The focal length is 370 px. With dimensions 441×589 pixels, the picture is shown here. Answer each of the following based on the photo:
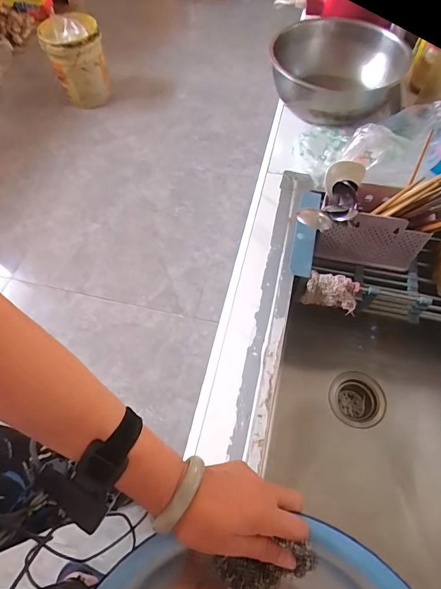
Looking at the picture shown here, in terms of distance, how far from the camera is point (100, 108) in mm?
2164

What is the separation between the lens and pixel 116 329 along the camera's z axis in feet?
4.76

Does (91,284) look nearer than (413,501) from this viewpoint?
No

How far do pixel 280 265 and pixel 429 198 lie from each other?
24.4 centimetres

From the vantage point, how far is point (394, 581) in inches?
12.55

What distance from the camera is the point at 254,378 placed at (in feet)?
1.76

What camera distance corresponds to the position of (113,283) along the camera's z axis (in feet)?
5.17

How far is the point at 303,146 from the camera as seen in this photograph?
2.378ft

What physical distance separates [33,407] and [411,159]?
0.67m

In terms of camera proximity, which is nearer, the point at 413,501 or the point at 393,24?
the point at 413,501

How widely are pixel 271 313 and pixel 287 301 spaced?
3.4cm

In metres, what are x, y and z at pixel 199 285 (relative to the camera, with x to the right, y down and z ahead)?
(-0.086, -0.036, 1.514)

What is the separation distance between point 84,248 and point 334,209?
4.284 feet

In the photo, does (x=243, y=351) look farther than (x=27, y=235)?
No

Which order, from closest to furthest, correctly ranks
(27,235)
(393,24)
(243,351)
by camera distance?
(243,351), (393,24), (27,235)

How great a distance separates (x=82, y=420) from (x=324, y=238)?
526mm

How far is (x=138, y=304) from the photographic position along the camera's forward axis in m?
1.50

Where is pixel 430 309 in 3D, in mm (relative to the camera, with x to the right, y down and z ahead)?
(367, 27, 637)

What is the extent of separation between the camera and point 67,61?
196.1 centimetres

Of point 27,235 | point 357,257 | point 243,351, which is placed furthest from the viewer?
point 27,235

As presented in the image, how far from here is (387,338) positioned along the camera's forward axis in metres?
0.89

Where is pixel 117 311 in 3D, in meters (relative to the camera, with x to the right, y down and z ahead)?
(-0.416, 0.071, 1.480)

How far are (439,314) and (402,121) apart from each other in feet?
1.26
